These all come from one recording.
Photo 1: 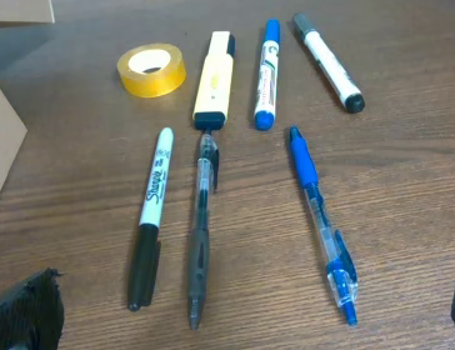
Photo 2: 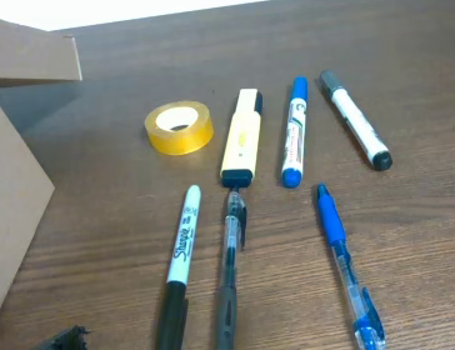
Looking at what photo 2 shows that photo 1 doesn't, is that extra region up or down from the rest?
up
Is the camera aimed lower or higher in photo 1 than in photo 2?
lower
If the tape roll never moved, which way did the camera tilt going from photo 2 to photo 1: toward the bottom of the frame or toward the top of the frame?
toward the bottom of the frame
